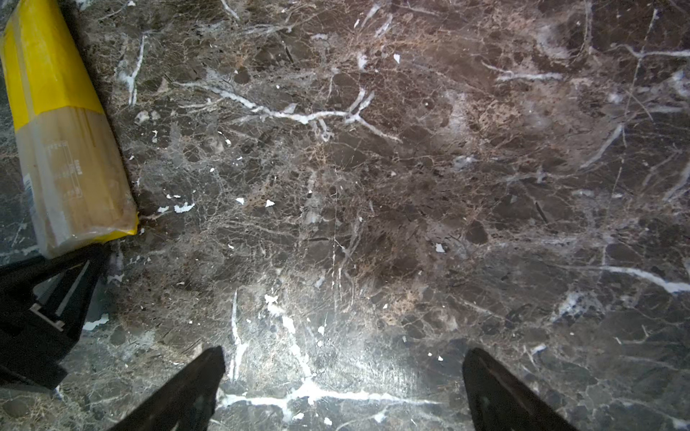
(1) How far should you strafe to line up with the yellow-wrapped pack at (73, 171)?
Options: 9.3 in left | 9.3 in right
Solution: 9.3 in left
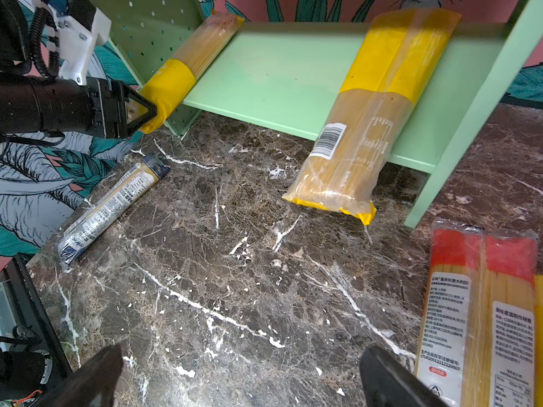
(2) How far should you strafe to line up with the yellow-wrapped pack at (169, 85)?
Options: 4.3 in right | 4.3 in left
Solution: 4.3 in left
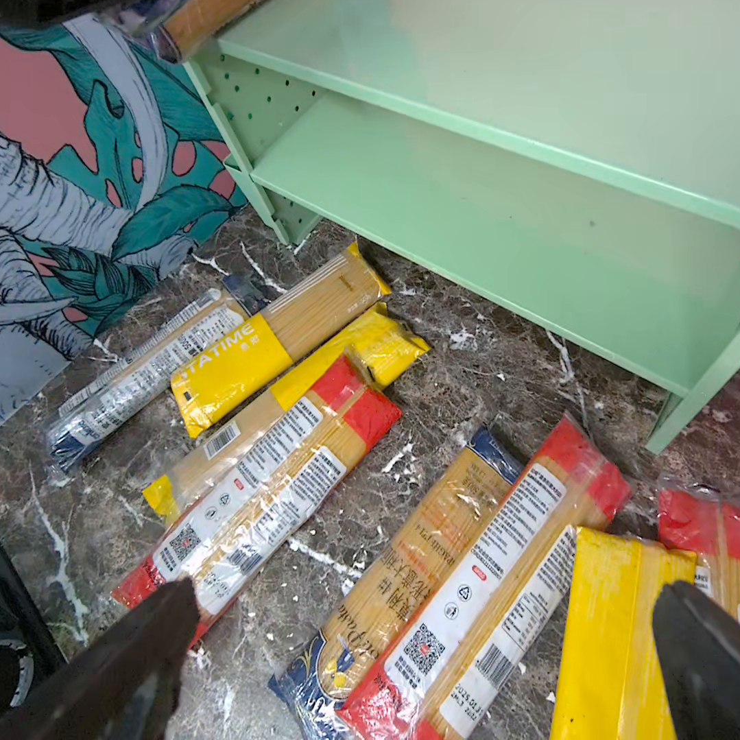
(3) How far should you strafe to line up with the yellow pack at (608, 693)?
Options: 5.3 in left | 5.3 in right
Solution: 5.3 in right
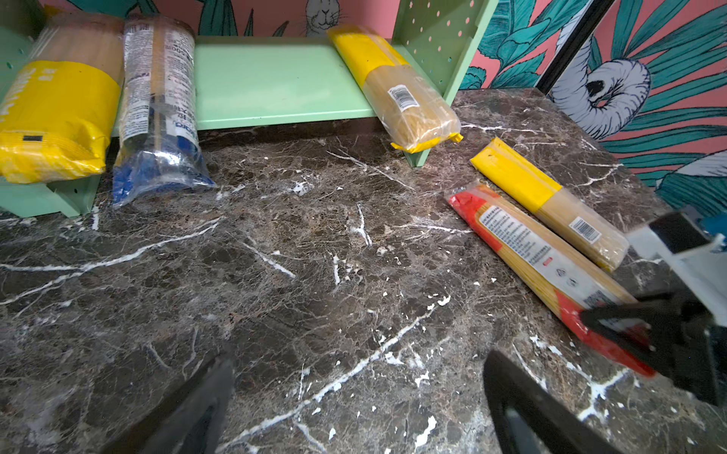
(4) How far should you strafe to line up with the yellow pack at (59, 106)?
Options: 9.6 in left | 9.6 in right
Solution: 9.6 in left
